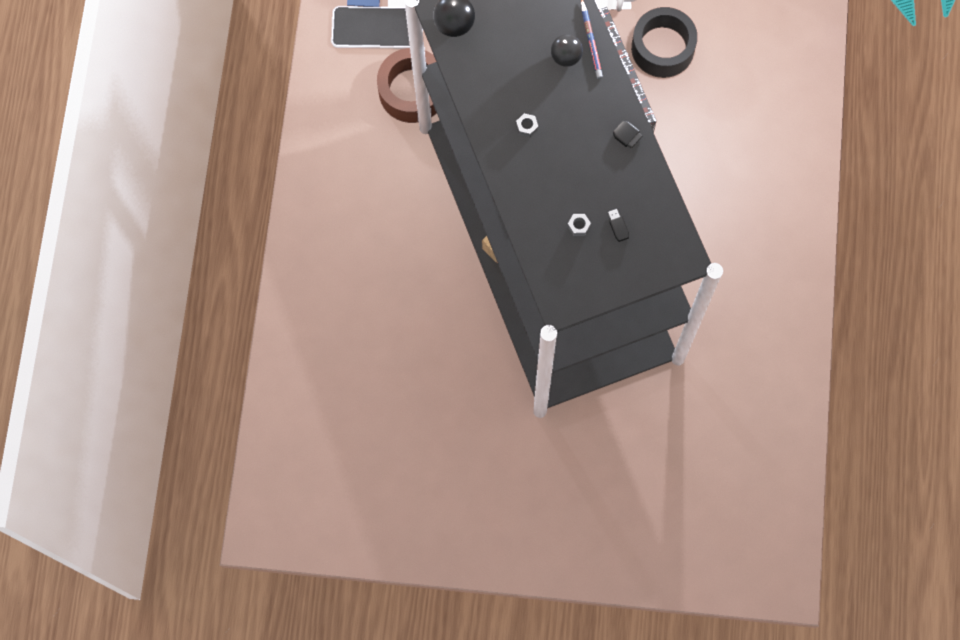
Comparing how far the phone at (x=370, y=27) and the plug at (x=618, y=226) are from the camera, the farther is the phone.
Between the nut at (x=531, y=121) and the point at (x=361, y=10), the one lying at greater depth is the point at (x=361, y=10).
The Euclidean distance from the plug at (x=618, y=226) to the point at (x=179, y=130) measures 1.19 meters.
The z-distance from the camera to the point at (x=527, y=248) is 2.20 meters.
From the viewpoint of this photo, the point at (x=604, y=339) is 2.40 meters away.
